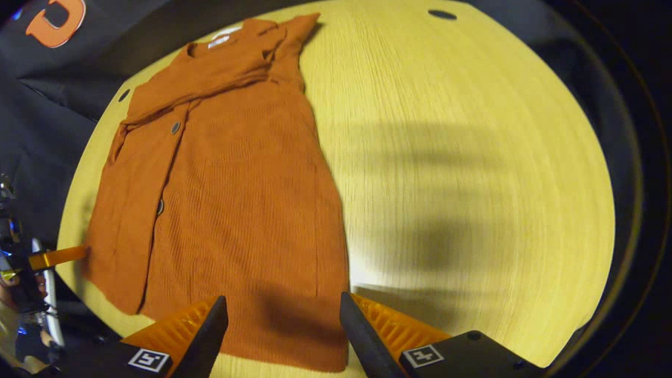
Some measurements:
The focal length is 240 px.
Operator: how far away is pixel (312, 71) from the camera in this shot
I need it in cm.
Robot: Approximately 25.8 cm
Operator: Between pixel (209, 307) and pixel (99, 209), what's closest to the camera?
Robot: Pixel (209, 307)
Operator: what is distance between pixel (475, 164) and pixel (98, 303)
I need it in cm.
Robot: Approximately 52.8 cm
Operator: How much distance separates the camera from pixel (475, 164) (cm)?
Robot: Approximately 17.5 cm
